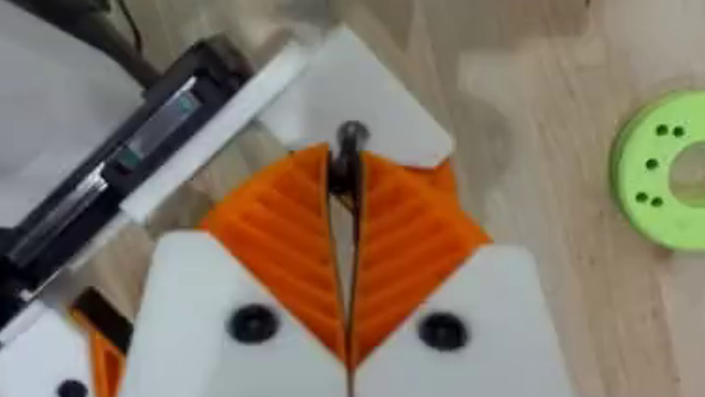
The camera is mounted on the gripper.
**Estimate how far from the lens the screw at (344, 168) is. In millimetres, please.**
Approximately 188mm.

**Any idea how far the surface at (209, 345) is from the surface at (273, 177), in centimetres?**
Approximately 5.9cm.

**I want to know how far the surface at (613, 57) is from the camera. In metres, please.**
Approximately 0.379m.

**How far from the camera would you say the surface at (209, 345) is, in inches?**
Approximately 5.2in.

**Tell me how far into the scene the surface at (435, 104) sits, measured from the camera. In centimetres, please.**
Approximately 38.8cm.

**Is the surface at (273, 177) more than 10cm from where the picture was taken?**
Yes.

